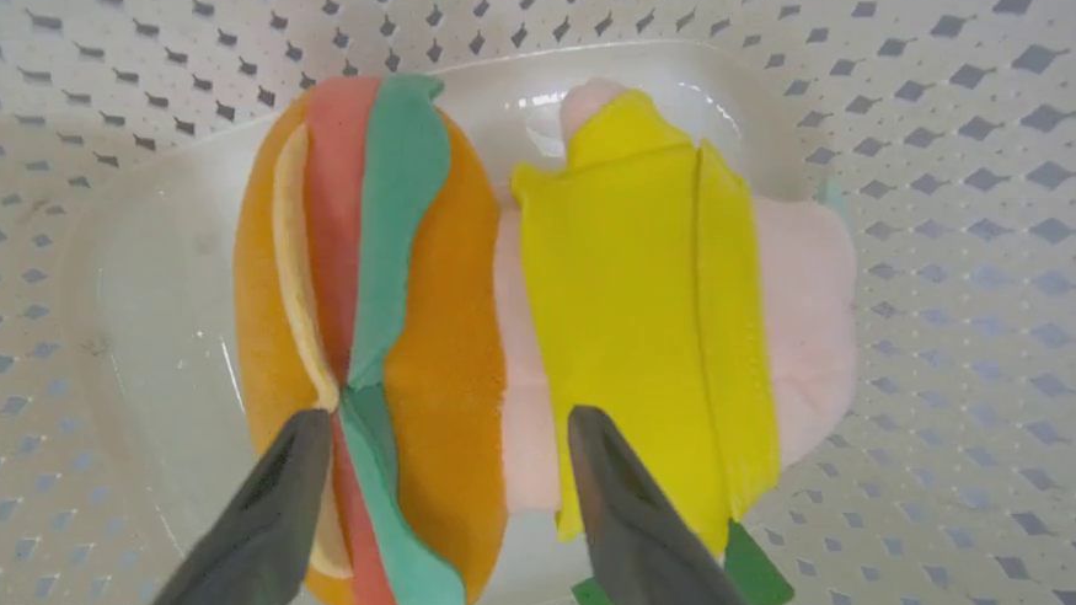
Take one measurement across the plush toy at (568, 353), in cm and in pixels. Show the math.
Real span: about 14.7 cm
Opposite edges: (241, 362), (855, 347)
Span in pixels = sqrt((855 - 241)^2 + (362 - 347)^2) = 614 px
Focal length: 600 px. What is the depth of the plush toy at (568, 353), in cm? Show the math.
Distance = focal length * real span / span in pixels = 600 * 14.7 / 614 = 14.4 cm
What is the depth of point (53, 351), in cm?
18.5
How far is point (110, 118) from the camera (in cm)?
15.7
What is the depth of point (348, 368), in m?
0.126
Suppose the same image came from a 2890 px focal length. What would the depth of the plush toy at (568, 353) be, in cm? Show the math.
Distance = focal length * real span / span in pixels = 2890 * 14.7 / 614 = 69.2 cm
